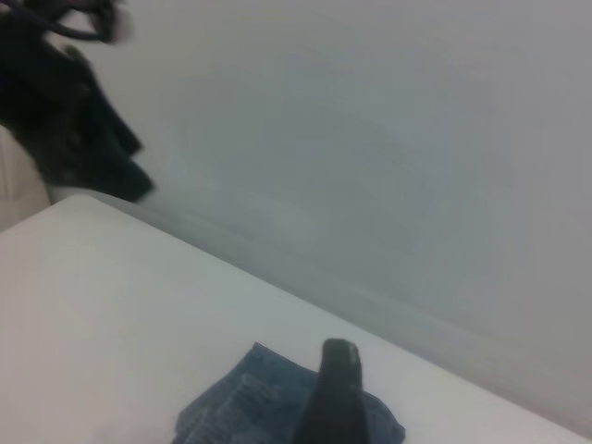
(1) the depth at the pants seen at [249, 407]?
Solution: Close to 29.4 inches.
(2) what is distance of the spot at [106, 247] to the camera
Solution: It's roughly 40.8 inches from the lens.
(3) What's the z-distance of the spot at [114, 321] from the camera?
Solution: It's 35.6 inches away.
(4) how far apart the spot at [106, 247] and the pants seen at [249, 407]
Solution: About 17.8 inches, straight-line.
